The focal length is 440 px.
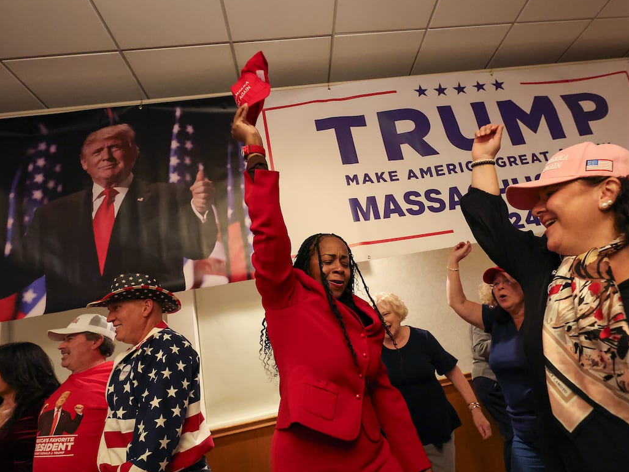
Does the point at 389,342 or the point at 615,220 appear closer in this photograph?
the point at 615,220

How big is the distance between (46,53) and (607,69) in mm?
3940

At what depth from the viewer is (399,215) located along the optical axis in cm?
285

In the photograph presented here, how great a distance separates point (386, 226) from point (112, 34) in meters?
1.98

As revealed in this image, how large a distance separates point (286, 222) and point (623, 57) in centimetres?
314

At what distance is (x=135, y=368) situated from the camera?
5.93 ft

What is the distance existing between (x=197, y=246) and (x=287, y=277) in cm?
159

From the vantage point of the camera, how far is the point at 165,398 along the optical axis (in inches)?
65.9

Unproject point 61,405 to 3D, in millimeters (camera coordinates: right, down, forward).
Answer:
(-1107, 751, 2089)

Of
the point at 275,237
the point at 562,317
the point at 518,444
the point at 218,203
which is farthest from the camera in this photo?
the point at 218,203

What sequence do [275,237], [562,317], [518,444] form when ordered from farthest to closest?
[518,444]
[275,237]
[562,317]

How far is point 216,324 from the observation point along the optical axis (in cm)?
355

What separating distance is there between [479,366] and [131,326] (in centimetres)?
222

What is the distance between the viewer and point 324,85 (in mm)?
3229

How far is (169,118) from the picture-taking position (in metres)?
3.16

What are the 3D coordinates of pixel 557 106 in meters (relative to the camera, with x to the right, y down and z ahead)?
(1.83, -0.98, 3.16)

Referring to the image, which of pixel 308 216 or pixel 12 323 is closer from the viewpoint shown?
pixel 308 216

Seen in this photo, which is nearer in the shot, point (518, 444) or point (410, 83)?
point (518, 444)

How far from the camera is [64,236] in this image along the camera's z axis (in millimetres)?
2904

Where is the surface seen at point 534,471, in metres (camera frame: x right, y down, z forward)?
(0.92, 0.99, 1.76)

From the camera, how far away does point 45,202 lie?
118 inches

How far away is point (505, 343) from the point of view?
199cm

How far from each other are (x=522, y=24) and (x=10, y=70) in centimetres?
334
